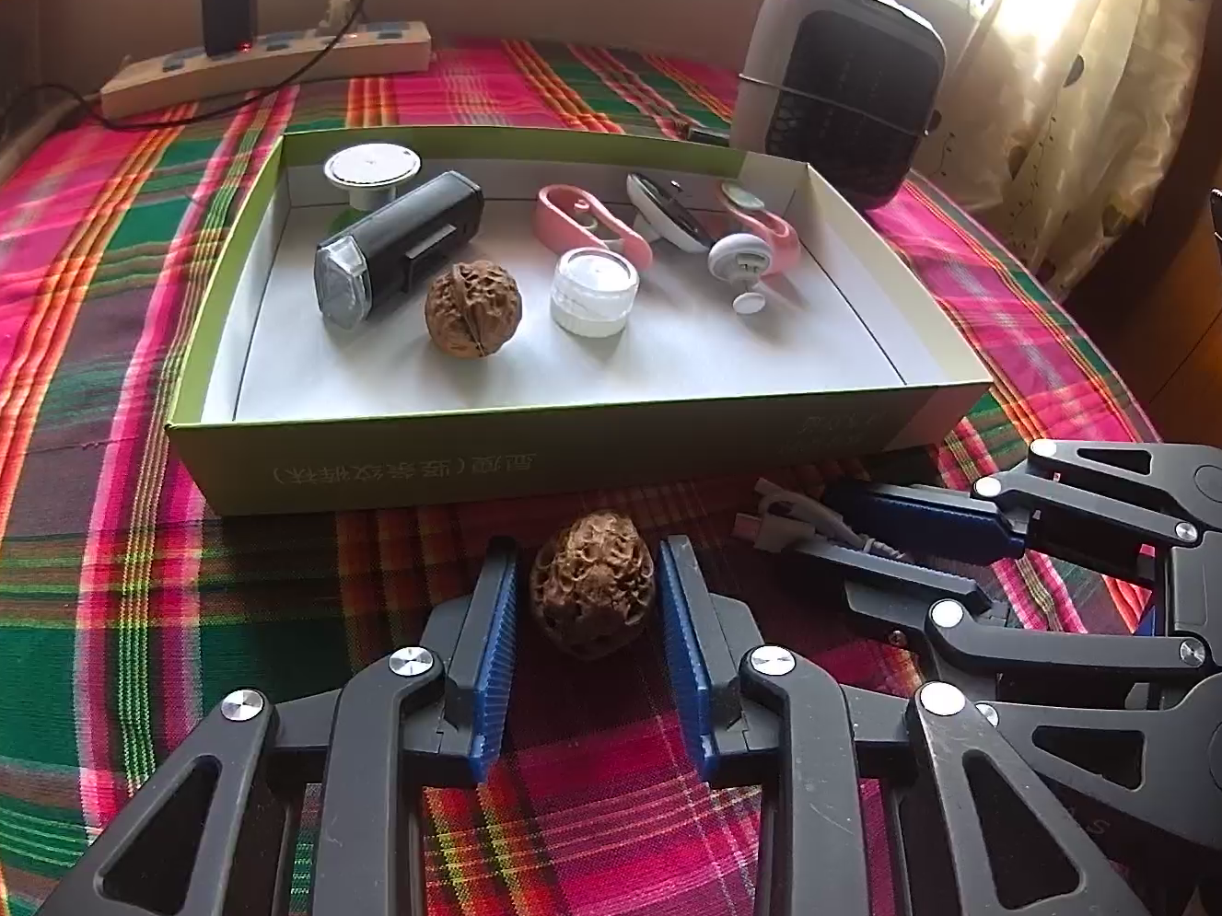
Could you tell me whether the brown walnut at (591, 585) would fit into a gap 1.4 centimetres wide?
no
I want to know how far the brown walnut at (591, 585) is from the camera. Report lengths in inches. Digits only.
4.0
